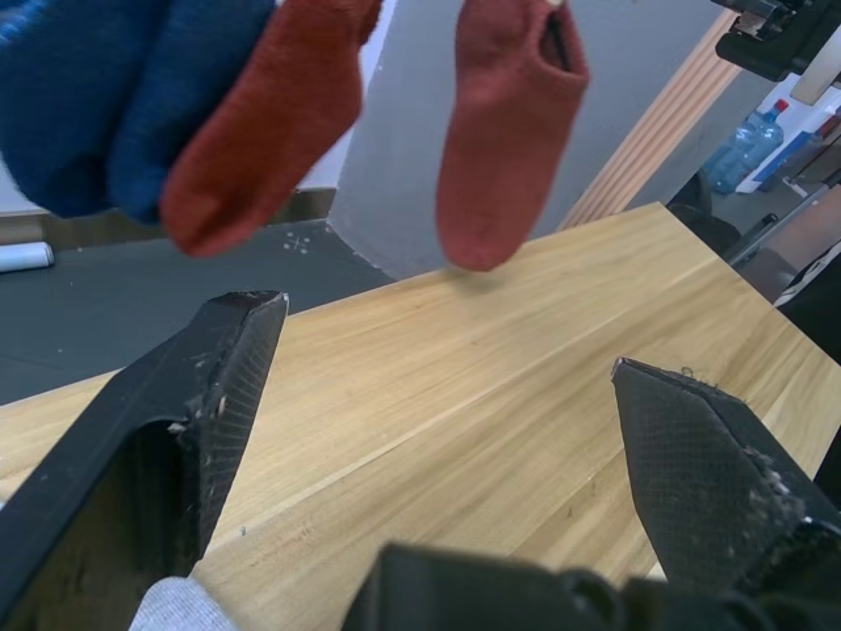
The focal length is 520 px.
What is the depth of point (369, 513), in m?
0.264
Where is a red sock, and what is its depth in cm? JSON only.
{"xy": [521, 65], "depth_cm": 27.8}
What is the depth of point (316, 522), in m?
0.255
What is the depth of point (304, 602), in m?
0.230
